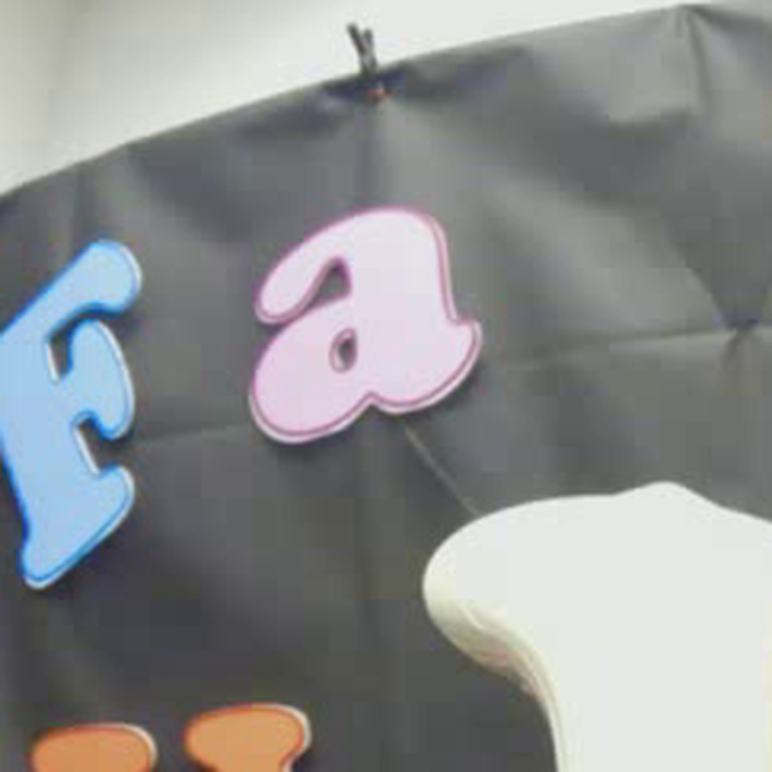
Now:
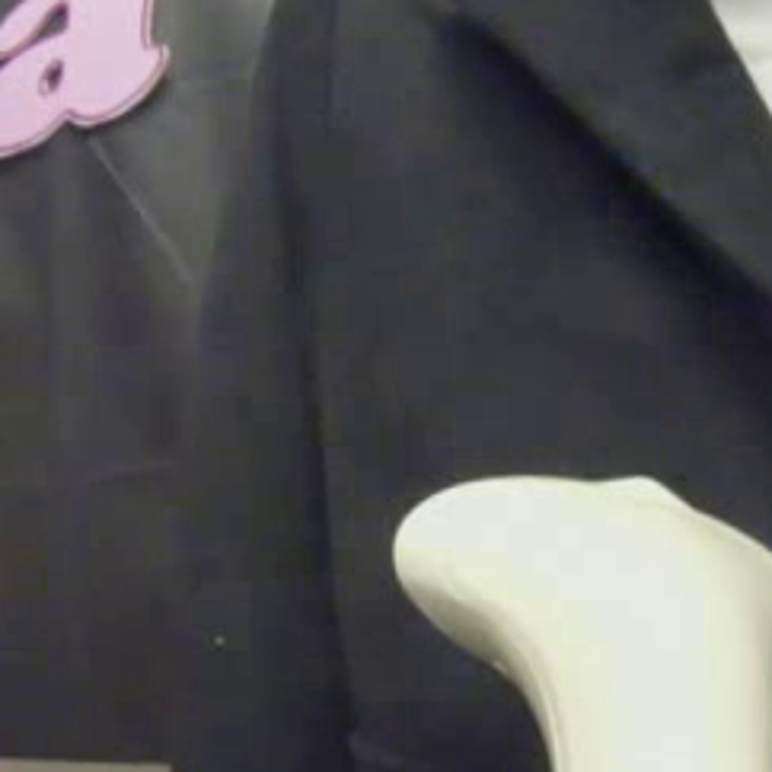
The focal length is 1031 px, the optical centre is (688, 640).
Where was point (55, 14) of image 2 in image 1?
[332, 272]
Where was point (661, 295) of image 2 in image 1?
out of view
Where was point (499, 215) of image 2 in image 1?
out of view
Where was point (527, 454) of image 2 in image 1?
out of view
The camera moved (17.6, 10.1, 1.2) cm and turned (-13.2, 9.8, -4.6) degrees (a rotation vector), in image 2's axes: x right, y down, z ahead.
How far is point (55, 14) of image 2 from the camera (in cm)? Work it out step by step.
Match in image 1: (332, 272)
Lens distortion: too large to triangulate
Depth by eye ≈ 62.8 cm
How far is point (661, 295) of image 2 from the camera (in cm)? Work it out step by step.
Match in image 1: out of view, so can't triangulate
Depth by eye ≈ 28.5 cm
